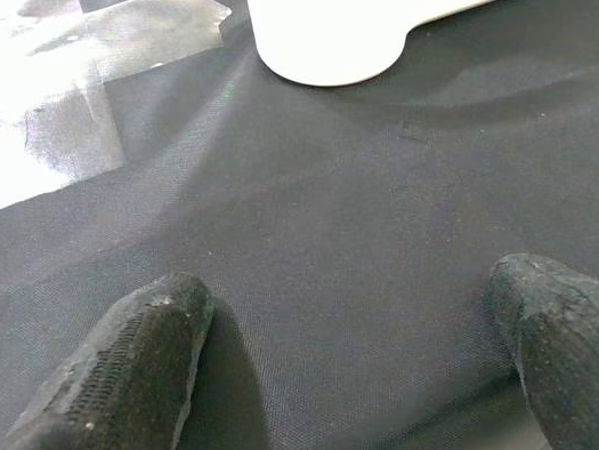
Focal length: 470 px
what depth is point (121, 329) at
In camera coordinates, point (121, 329) has a depth of 7.3 cm.
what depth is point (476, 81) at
In camera coordinates, point (476, 81) has a depth of 15.3 cm.
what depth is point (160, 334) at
In camera coordinates, point (160, 334) has a depth of 7.7 cm.
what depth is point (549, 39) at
In camera coordinates, point (549, 39) has a depth of 17.0 cm.
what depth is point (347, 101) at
In camera coordinates, point (347, 101) has a depth of 15.3 cm.
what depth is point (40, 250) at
In camera coordinates, point (40, 250) has a depth of 13.0 cm.
